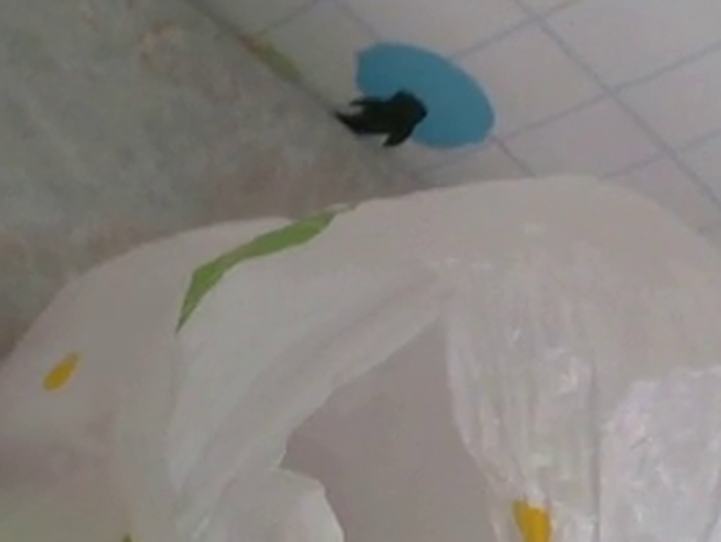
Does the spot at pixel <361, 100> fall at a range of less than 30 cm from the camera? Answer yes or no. no
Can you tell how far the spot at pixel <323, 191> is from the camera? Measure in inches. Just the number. 21
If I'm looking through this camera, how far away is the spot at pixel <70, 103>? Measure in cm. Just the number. 43
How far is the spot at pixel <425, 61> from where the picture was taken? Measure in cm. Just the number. 55
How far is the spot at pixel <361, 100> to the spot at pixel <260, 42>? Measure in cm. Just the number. 6
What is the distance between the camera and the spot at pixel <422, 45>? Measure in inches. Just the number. 21
